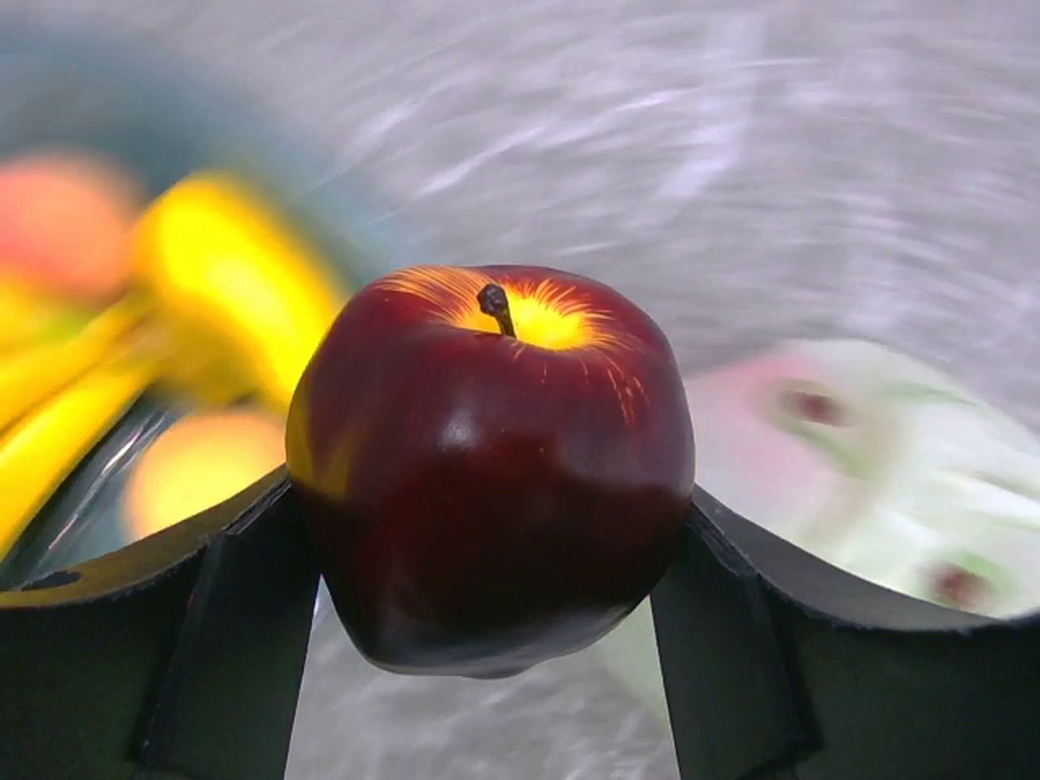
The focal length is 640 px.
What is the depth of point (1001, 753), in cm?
4.3
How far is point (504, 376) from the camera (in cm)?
9.2
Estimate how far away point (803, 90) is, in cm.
40.0
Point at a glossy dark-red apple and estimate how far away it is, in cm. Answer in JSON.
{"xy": [488, 439], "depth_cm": 8.9}
